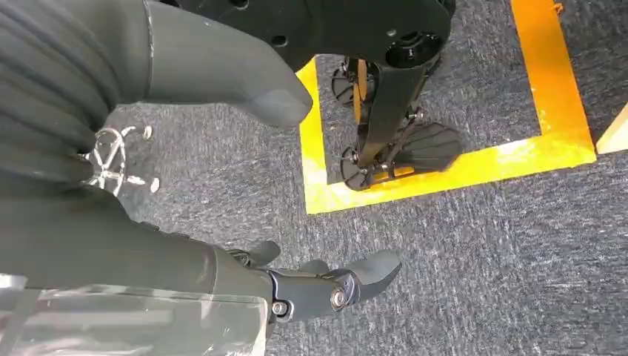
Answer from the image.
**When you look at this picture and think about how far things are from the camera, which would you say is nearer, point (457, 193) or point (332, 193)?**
point (457, 193)

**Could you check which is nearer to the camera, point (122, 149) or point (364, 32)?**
point (364, 32)

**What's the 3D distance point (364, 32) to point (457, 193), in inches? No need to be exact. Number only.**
18

